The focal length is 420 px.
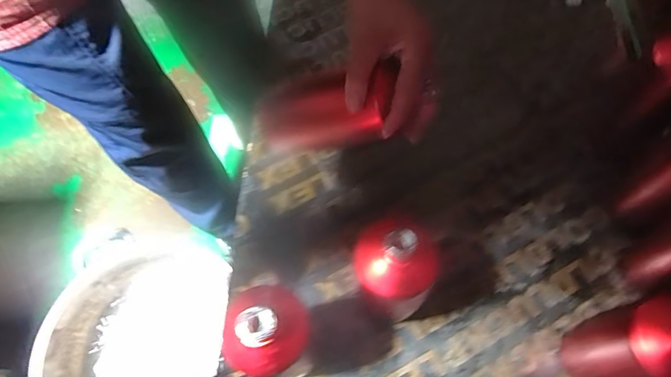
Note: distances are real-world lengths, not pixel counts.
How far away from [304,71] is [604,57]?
493mm

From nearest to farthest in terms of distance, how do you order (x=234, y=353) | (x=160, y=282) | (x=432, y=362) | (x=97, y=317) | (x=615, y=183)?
(x=234, y=353)
(x=432, y=362)
(x=615, y=183)
(x=97, y=317)
(x=160, y=282)

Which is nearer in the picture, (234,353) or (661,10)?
(234,353)

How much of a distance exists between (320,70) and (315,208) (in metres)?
0.248

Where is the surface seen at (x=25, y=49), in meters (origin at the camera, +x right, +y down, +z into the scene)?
(-0.301, -0.135, 0.431)

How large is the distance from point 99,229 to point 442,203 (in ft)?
2.558

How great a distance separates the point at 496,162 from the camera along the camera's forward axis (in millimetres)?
615

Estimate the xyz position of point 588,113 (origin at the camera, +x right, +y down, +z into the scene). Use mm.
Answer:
(381, -113, 627)

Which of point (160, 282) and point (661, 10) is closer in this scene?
point (661, 10)

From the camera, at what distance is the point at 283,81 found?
0.691 m

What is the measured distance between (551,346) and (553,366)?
0.074ft

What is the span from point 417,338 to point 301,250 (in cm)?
18.8

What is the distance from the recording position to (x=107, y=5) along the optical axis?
497 millimetres

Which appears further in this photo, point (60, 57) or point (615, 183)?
point (615, 183)

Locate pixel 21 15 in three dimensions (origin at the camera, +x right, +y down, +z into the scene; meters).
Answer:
(-0.290, -0.160, 0.409)

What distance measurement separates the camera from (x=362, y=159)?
0.631 metres

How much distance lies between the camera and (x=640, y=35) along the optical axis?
2.235 ft

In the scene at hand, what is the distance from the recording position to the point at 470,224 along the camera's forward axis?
22.37 inches

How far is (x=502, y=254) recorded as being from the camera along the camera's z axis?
553 millimetres

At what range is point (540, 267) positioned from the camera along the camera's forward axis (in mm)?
544

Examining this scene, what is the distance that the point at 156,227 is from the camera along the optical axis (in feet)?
3.102

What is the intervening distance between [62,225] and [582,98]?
42.05 inches

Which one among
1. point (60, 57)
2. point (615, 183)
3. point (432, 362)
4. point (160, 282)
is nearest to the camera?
point (60, 57)
